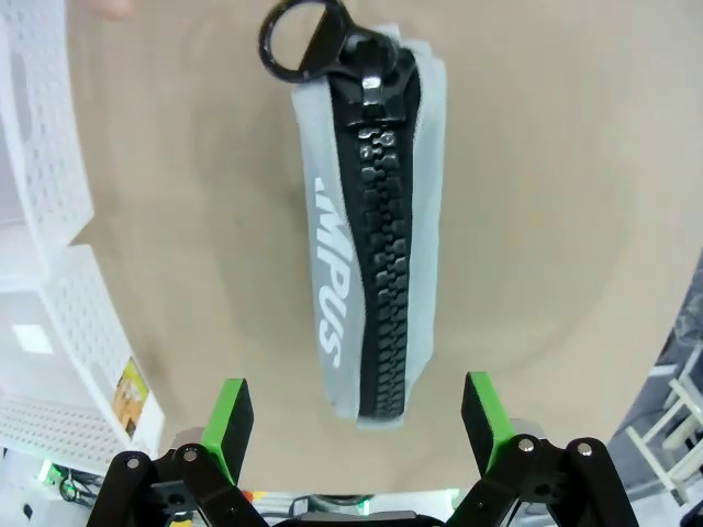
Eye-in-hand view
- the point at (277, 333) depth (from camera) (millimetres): 287
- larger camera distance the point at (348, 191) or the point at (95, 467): point at (95, 467)
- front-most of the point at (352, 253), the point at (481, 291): point at (352, 253)
